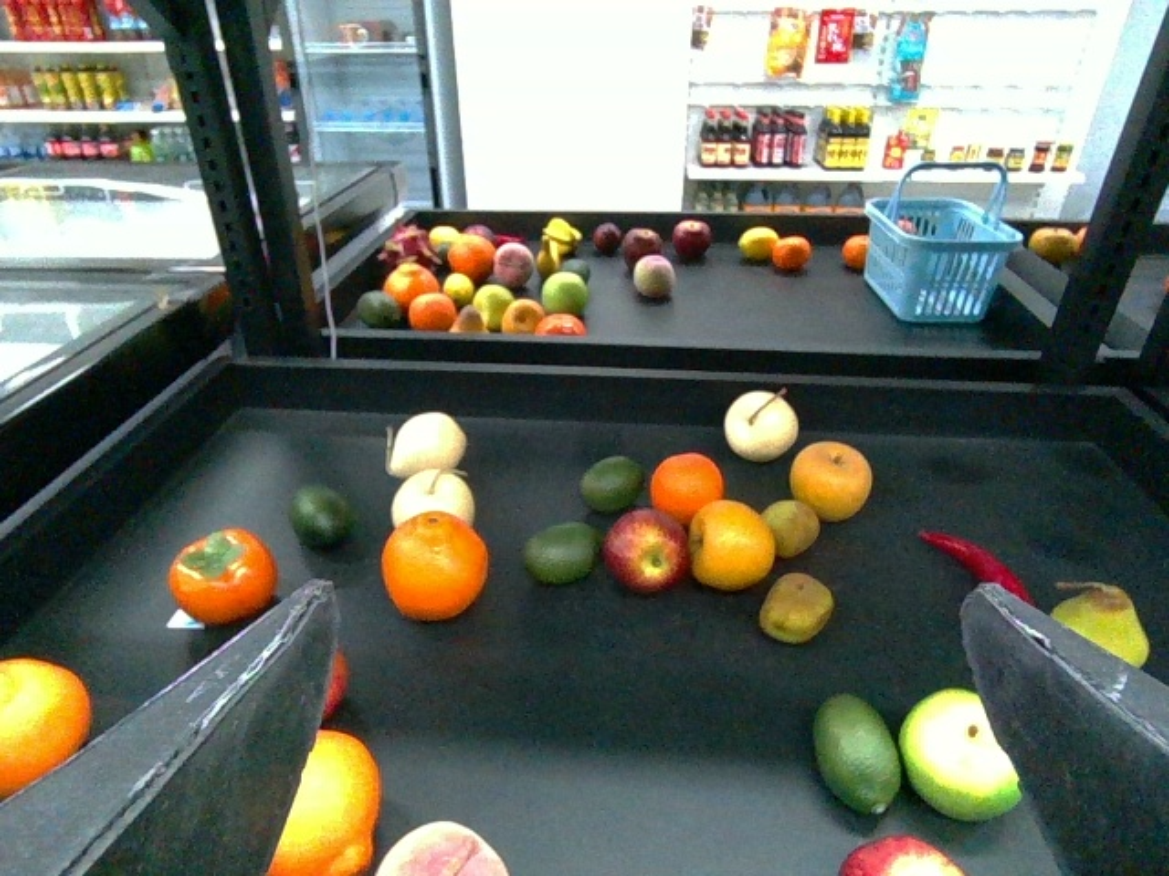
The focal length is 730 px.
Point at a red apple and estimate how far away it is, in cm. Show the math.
Pixel: (649, 550)
Edges: (645, 508), (645, 594)
Size in pixels = 594 - 508 = 86 px
True size ≈ 8.3 cm
Depth = focal length × true size / size in pixels = 730 × 8.3 / 86 = 70.5 cm
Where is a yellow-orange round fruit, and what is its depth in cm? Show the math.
Pixel: (733, 546)
Edges: (732, 500), (732, 592)
Size in pixels = 592 - 500 = 92 px
True size ≈ 9.0 cm
Depth = focal length × true size / size in pixels = 730 × 9.0 / 92 = 71.4 cm
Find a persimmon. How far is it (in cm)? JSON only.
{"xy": [221, 573], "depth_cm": 64.5}
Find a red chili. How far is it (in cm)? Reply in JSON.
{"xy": [978, 561], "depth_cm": 73.6}
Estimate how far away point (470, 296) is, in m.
1.486
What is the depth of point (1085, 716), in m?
0.078
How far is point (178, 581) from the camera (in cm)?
64.3
